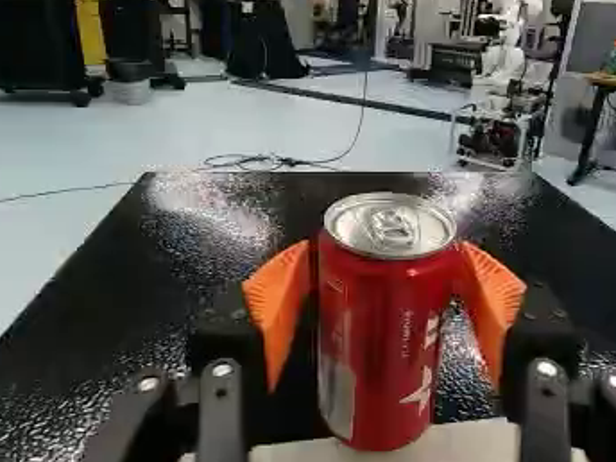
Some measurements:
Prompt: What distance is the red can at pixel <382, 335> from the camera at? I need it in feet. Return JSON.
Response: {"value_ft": 0.5}

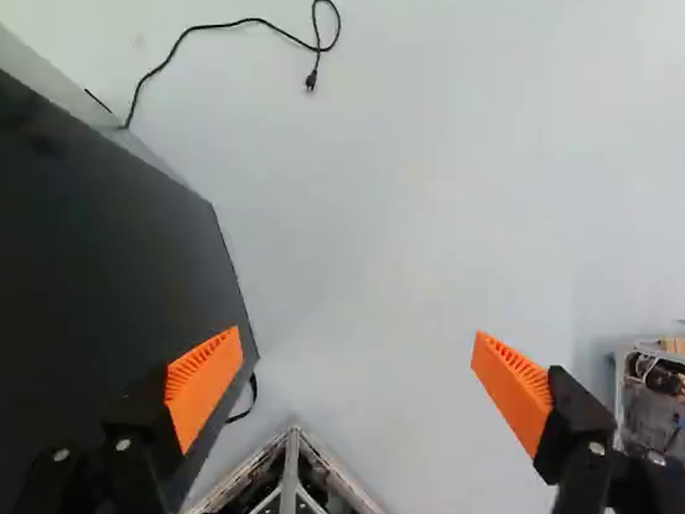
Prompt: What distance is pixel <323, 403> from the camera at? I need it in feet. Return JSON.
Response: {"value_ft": 2.9}

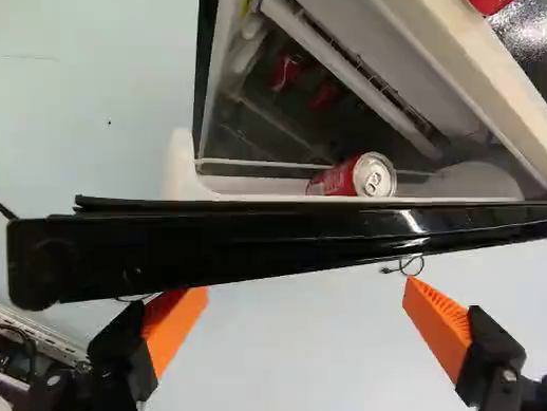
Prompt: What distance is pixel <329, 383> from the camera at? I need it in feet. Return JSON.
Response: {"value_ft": 3.2}

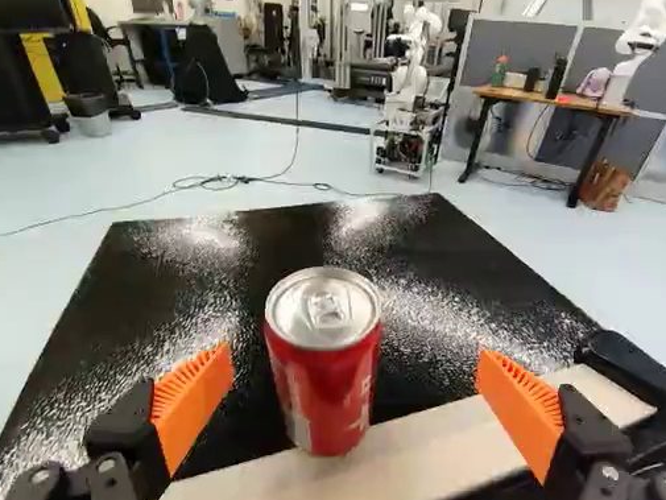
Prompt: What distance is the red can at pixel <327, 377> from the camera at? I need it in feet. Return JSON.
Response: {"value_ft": 0.4}

